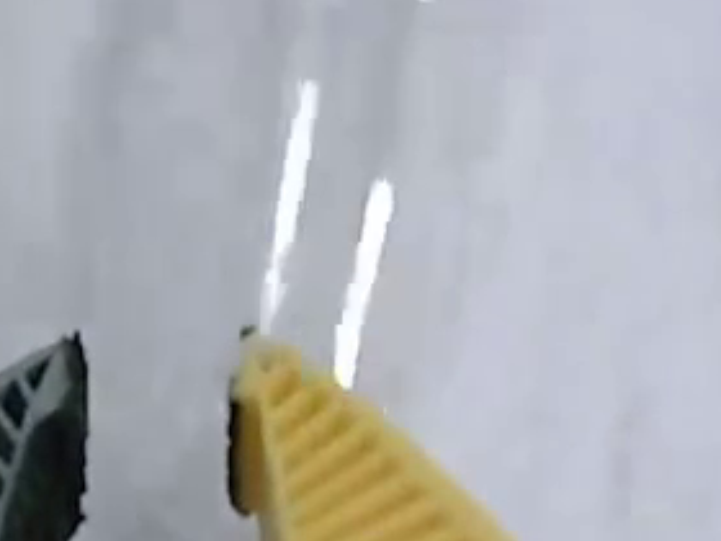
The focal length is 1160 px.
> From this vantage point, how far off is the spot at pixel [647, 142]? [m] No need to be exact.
Around 0.21 metres.
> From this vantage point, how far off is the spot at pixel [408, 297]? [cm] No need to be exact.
It's roughly 21 centimetres from the lens.
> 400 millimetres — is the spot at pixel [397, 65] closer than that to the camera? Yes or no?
Yes
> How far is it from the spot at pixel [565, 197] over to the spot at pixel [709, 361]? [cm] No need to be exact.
Roughly 4 centimetres in a straight line.
